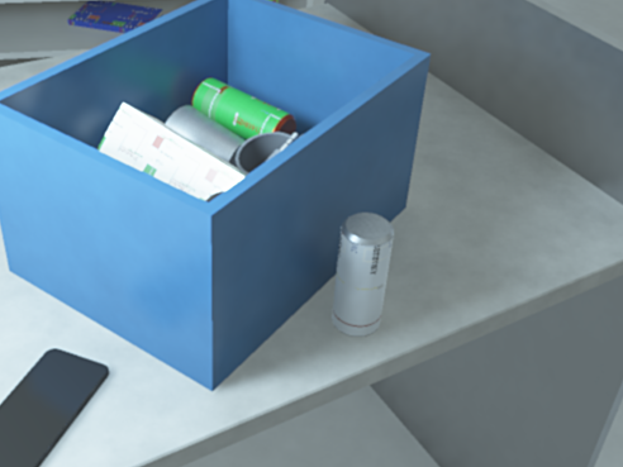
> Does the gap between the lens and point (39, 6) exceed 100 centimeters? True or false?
true
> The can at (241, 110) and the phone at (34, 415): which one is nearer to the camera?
The phone is closest.
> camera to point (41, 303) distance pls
It's 94.6 centimeters away.
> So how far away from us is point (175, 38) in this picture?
I'd say 105.3 centimeters.
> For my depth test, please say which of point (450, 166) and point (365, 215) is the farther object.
Point (450, 166) sits farther back.
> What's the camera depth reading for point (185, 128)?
The depth is 105.4 centimeters.
